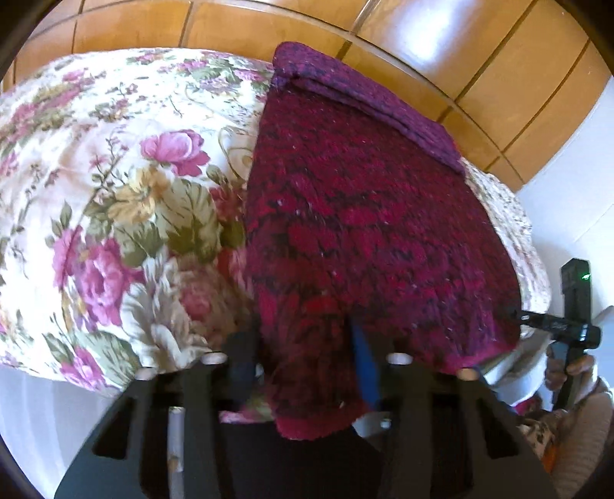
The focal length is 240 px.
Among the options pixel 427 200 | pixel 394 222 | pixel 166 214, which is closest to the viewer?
pixel 166 214

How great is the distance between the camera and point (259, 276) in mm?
102

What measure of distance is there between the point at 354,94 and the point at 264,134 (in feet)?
0.66

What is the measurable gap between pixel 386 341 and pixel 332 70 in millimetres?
348

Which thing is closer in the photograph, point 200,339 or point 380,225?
point 200,339

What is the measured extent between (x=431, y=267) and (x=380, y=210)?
5.8 centimetres

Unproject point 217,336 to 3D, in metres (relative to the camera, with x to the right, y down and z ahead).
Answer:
(-0.043, 0.039, 0.104)

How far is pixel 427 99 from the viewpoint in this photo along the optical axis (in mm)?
526

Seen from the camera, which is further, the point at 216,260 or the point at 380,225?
the point at 380,225

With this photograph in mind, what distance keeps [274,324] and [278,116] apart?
0.20 m

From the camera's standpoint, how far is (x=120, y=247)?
9.6 centimetres

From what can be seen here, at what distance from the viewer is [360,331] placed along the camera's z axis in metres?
0.09

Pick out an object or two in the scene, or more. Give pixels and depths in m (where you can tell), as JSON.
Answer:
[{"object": "bedspread", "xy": [115, 184], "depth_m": 0.111}, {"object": "shiny wooden wall", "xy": [238, 27]}, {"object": "fuzzy dark red cloth", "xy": [357, 215], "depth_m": 0.156}]

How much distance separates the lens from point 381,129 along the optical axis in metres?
0.30

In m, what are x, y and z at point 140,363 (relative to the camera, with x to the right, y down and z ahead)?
(-0.076, 0.049, 0.080)

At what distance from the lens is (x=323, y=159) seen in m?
0.18

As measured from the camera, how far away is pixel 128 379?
0.241 ft

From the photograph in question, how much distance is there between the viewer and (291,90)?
0.27 meters
